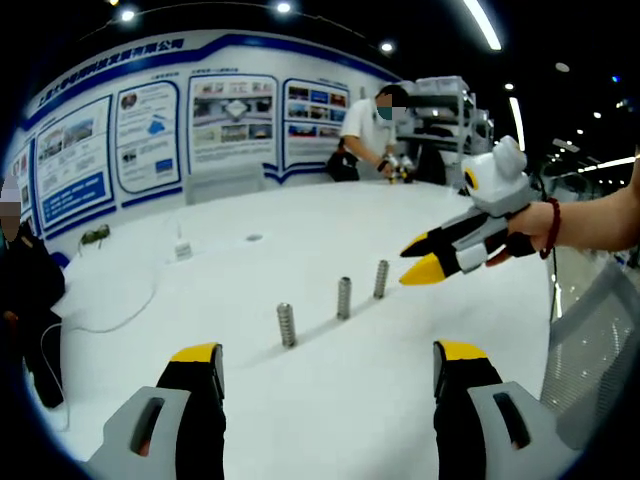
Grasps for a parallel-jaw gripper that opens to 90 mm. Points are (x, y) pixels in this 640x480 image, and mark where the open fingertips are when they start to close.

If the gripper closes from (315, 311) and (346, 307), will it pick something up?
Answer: No

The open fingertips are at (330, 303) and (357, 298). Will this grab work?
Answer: Yes

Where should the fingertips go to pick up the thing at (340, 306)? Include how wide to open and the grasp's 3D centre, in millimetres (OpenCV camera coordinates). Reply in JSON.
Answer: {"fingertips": [[318, 299], [369, 300]], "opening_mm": 62, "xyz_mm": [23, 67, 248]}

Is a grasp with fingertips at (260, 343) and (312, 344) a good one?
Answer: No

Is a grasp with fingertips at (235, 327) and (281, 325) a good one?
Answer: No

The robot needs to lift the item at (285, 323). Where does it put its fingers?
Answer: [[263, 327], [312, 327]]

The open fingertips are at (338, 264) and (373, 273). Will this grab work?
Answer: No

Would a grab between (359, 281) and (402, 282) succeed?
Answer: Yes

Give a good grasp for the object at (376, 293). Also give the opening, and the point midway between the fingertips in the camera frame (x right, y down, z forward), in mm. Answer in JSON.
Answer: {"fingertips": [[371, 279], [391, 282]], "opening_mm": 28, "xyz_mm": [79, 50, 285]}

